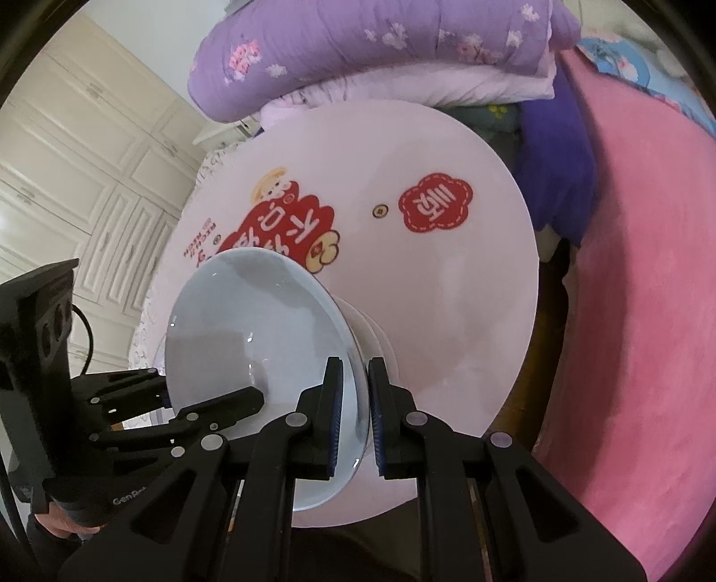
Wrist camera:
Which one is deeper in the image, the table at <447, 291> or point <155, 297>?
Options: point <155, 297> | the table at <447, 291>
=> point <155, 297>
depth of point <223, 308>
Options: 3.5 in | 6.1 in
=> 6.1 in
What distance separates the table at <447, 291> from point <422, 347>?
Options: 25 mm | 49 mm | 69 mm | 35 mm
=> 49 mm
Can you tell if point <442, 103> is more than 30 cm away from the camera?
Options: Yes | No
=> Yes
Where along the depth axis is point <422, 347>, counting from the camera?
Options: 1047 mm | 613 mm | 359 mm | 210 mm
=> 210 mm
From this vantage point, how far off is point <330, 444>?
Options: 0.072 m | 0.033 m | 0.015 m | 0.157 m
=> 0.072 m
